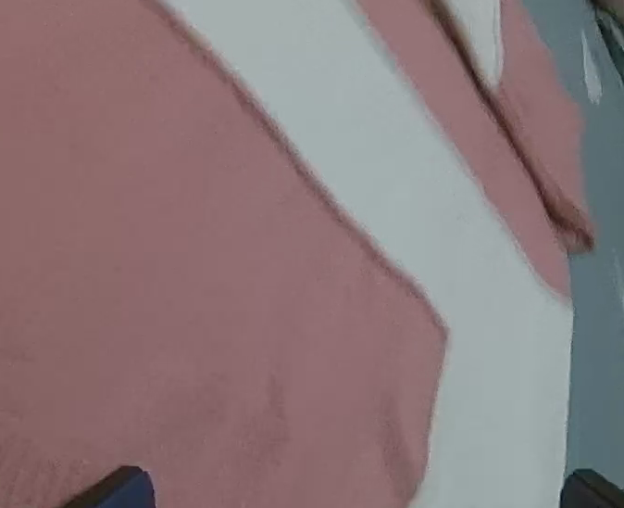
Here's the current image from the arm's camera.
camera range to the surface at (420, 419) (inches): 10
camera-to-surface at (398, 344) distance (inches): 10
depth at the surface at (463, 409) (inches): 11
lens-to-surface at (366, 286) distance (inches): 10
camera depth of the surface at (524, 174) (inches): 17
